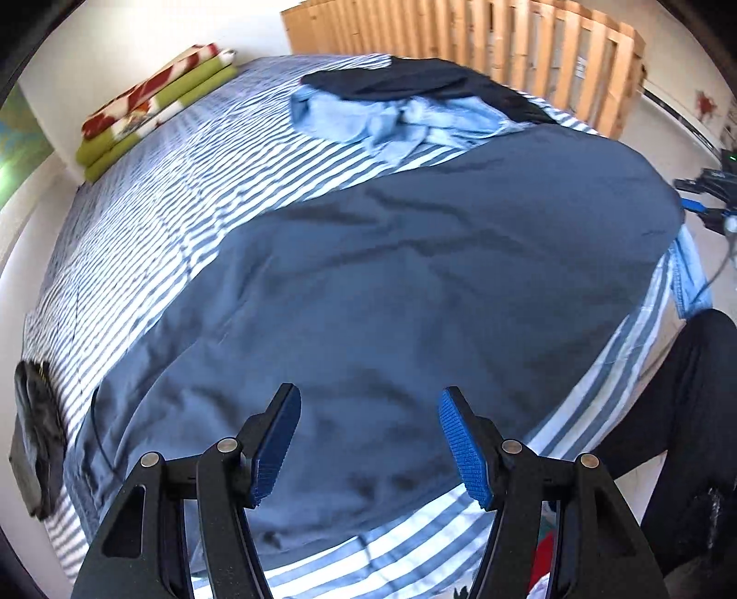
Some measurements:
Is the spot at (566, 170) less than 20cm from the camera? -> no
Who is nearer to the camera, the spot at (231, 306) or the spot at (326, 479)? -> the spot at (326, 479)
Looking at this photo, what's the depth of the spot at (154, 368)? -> about 21.0cm
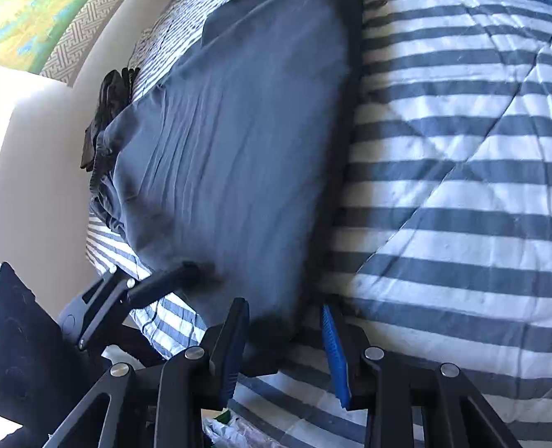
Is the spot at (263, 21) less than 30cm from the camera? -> yes
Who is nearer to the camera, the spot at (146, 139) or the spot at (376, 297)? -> the spot at (376, 297)
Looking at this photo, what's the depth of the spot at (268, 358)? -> about 12.1cm
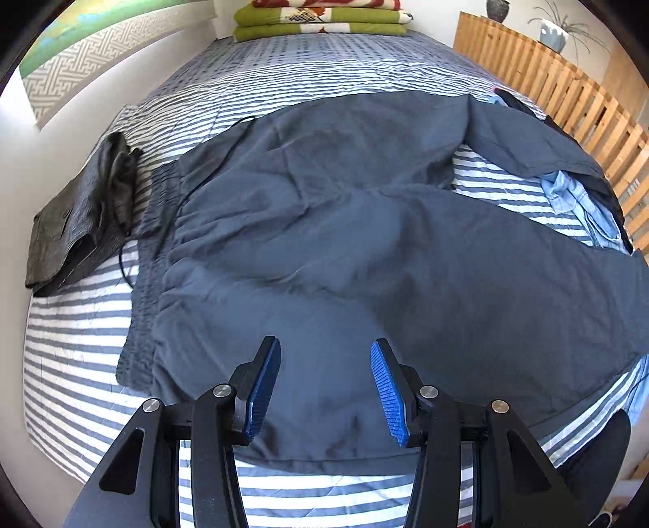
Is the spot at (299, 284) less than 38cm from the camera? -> yes
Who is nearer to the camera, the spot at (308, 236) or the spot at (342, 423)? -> the spot at (342, 423)
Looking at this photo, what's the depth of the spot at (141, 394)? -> about 17.9cm
